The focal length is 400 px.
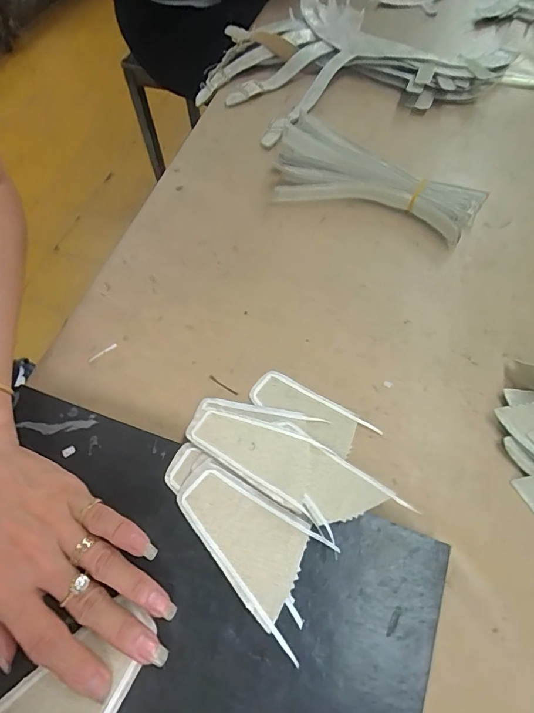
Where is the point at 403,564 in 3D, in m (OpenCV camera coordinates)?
(0.079, 0.121, 0.234)

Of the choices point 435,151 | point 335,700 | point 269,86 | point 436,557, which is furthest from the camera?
point 269,86

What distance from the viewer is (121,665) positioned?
0.213m

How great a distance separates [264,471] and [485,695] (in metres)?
0.170

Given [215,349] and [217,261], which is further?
[217,261]

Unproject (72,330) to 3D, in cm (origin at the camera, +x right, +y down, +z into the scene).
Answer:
(-16.6, -2.2, 34.3)

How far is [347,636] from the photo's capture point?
218 mm

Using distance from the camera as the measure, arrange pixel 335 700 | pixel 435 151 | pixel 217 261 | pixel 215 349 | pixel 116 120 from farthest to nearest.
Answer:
pixel 116 120, pixel 435 151, pixel 217 261, pixel 215 349, pixel 335 700

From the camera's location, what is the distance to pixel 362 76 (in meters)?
0.494

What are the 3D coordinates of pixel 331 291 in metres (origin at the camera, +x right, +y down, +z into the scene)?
(0.058, -0.059, 0.360)

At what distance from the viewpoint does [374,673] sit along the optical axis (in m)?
0.211

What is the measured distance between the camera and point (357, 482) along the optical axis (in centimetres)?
26.1

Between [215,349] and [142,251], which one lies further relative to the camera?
[142,251]

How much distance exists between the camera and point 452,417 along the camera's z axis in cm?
30.0

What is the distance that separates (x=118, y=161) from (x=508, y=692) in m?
1.803

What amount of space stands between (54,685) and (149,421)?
6.03 inches

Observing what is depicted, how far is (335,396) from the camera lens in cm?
30.6

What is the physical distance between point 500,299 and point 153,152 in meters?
1.022

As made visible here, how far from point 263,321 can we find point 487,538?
0.731ft

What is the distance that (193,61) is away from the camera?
2.624ft

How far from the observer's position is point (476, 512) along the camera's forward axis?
0.265 metres

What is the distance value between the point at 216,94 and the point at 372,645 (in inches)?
22.01
